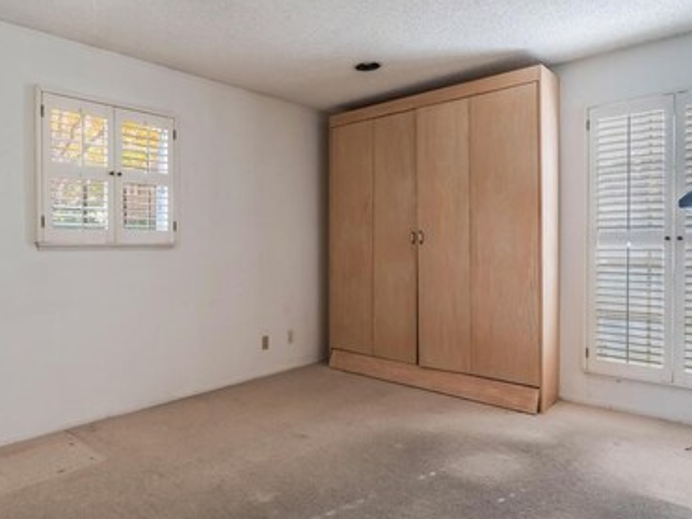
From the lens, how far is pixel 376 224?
4.38 metres

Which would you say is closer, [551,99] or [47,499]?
[47,499]

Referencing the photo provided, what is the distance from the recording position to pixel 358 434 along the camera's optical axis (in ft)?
9.90

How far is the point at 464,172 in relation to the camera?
3.91m

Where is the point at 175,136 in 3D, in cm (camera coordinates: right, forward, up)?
(-126, 345, 90)

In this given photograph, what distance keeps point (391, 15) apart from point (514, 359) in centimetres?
241

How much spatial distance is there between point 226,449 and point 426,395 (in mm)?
1737

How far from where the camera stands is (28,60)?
2.62 meters

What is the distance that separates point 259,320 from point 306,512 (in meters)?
2.25

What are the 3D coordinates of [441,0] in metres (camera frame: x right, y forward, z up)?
(0.47, 2.73, 1.35)

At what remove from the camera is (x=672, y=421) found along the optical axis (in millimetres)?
3540

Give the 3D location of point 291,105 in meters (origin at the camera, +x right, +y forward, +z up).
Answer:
(-0.53, 4.52, 1.42)

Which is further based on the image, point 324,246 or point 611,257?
point 324,246

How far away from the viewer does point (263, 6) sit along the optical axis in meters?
2.60

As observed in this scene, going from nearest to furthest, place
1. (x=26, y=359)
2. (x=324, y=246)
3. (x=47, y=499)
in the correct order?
(x=47, y=499), (x=26, y=359), (x=324, y=246)

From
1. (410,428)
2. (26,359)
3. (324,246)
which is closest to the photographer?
(26,359)

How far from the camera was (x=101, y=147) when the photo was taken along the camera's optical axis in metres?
2.96

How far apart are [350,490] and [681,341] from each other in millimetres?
2392

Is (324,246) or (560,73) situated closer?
(560,73)

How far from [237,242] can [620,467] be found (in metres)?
2.82

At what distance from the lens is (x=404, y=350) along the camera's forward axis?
13.9 feet

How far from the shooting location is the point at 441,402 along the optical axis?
147 inches

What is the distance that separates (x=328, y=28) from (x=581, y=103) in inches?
77.1
